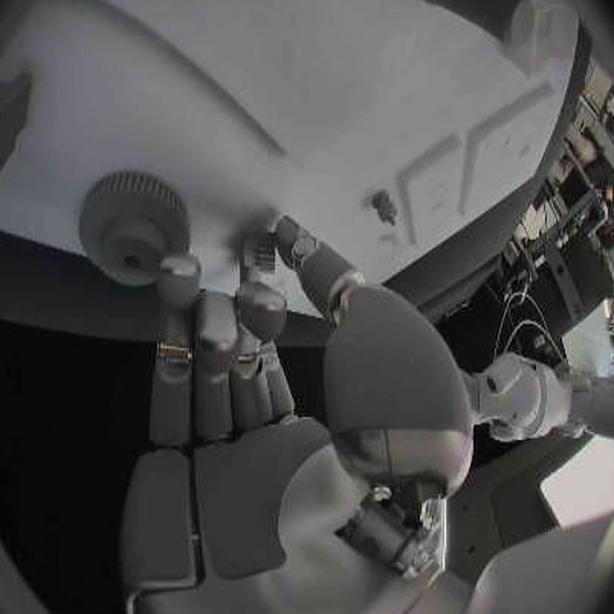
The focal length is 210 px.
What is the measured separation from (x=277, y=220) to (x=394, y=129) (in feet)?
0.276

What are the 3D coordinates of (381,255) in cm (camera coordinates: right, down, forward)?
(8.2, -4.5, 21.7)

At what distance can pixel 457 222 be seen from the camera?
20.8 cm

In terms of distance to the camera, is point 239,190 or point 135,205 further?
point 239,190

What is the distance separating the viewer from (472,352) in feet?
6.235

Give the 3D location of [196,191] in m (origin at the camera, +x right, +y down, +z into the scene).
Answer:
(-0.055, -0.046, 0.088)

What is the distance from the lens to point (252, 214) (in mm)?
115

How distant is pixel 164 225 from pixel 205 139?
0.038 meters

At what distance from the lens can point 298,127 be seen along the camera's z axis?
71 mm

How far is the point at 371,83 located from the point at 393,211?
7.9cm

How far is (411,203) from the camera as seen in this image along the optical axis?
0.475 feet

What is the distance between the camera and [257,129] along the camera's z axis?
0.075 meters

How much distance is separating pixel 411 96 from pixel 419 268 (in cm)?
28.3

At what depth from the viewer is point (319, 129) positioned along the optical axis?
0.074 metres

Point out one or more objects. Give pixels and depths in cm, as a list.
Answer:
- round toothed gear (133, 225): 6.9 cm
- board (319, 74): 5.5 cm

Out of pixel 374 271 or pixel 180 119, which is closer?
pixel 180 119

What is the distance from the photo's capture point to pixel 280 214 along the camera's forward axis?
123 mm

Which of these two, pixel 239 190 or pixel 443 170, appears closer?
pixel 239 190
